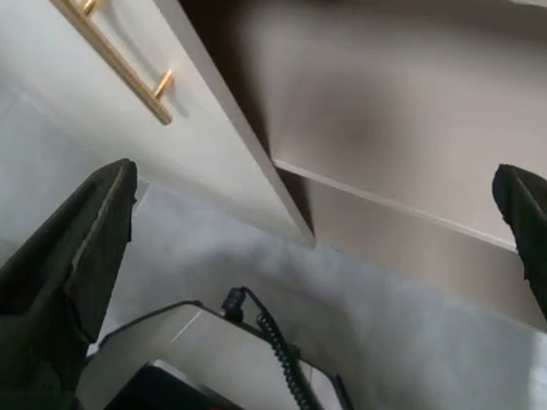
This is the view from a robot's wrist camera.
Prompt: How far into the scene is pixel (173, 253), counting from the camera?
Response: The depth is 99.3cm.

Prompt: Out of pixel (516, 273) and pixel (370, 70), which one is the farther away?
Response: My answer is pixel (516, 273).

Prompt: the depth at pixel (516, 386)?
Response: Around 72.3cm.

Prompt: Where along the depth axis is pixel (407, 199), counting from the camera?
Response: Around 48.9cm.

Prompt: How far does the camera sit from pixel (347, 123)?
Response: The camera is 53.8cm from pixel (347, 123).

